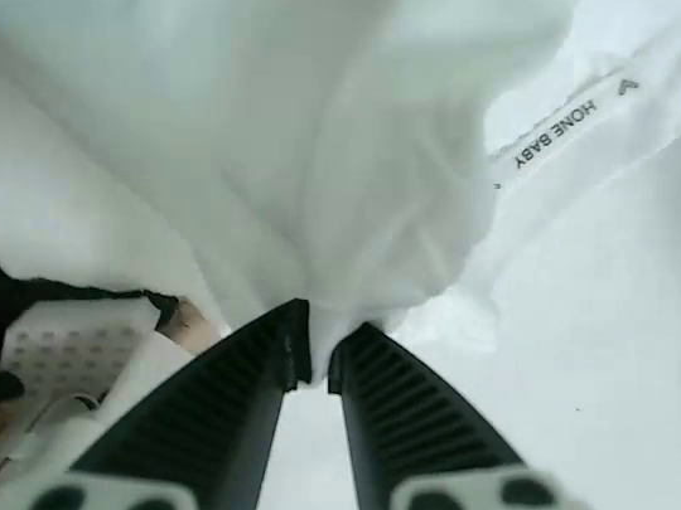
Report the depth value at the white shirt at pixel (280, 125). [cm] ~17.8 cm
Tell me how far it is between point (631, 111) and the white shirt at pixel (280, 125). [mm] ~104 mm
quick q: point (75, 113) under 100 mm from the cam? No
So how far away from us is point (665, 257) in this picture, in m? ~0.195 m
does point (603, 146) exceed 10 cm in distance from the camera Yes
